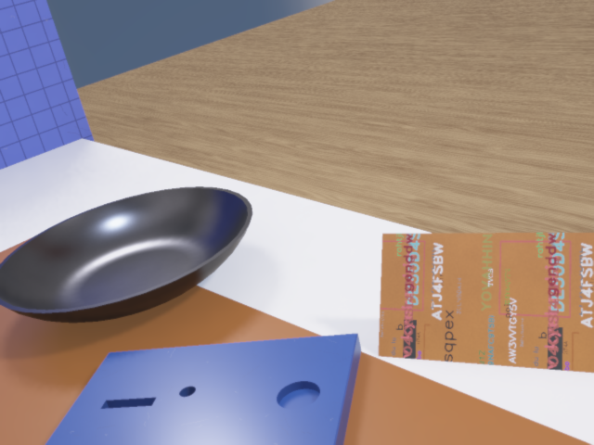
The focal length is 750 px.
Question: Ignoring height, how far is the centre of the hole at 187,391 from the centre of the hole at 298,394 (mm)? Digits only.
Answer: 51

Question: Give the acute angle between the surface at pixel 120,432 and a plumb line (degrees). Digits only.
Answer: 90

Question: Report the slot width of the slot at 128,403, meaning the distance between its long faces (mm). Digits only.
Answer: 6

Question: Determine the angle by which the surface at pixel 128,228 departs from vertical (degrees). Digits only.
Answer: 54

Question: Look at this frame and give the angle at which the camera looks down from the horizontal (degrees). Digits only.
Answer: 23

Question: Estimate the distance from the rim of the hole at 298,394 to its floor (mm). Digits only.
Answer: 4

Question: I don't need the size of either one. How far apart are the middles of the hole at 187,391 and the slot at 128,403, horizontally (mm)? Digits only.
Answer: 26

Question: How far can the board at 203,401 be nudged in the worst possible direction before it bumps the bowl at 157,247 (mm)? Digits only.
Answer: 22

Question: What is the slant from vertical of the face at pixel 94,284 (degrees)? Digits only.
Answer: 90

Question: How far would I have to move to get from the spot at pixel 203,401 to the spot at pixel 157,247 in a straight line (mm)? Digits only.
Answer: 190

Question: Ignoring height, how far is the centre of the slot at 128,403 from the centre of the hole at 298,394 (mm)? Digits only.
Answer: 76

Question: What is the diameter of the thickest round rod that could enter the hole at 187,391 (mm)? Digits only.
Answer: 7

